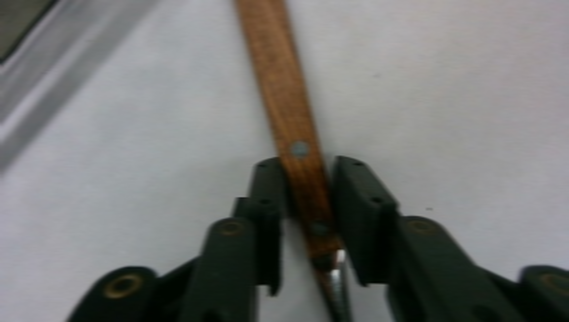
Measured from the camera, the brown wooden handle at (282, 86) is 0.088 m away.
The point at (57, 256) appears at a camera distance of 0.111 m.
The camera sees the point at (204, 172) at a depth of 0.109 m.
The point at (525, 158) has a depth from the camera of 0.110 m.
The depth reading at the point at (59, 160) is 0.108 m.
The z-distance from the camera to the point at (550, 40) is 0.106 m.
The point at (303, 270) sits 0.113 m from the camera.
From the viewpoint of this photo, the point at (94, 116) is 0.106 m away.
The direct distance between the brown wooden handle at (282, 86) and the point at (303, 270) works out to 0.070 m.
